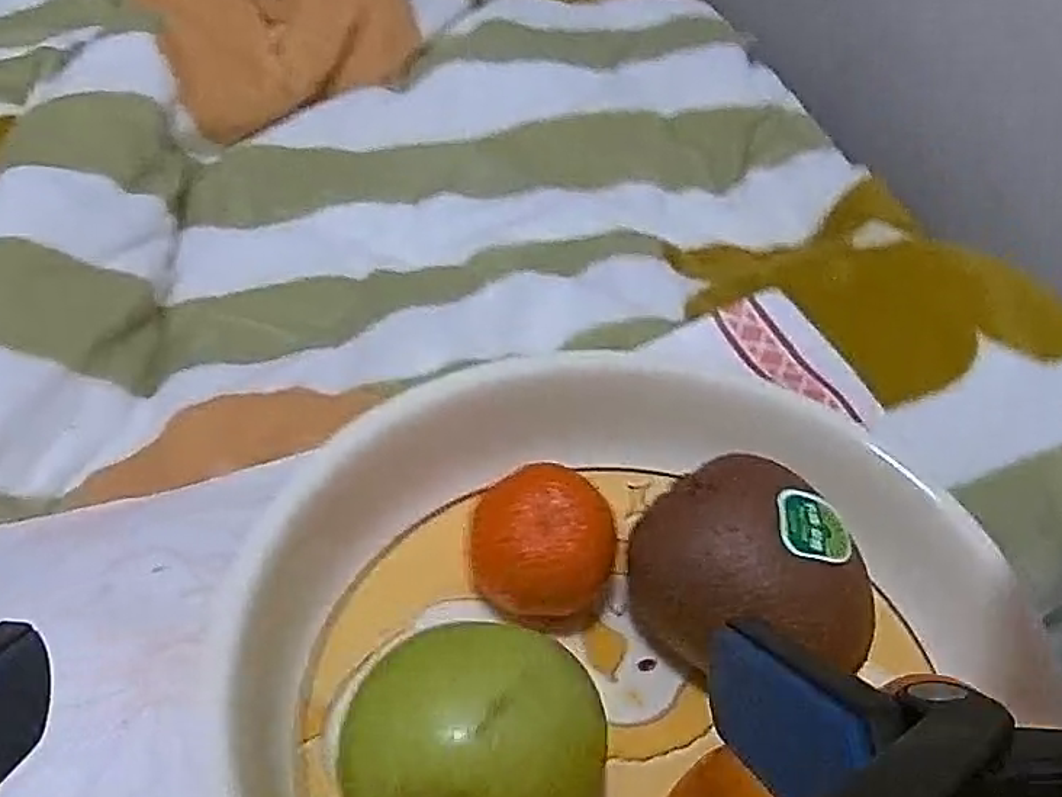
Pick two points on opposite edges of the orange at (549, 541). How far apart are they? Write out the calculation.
True size ≈ 3.5 cm
Endpoints: (469, 541), (617, 541)
Size in pixels = 617 − 469 = 148 px
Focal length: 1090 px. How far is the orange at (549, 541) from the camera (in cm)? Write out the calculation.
Depth = focal length × true size ÷ size in pixels = 1090 × 3.5 ÷ 148 = 25.8 cm
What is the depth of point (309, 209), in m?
0.686
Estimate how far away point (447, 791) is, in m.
0.181
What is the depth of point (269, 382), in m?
0.553
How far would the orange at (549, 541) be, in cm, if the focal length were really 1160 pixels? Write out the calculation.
Depth = focal length × true size ÷ size in pixels = 1160 × 3.5 ÷ 148 = 27.4 cm
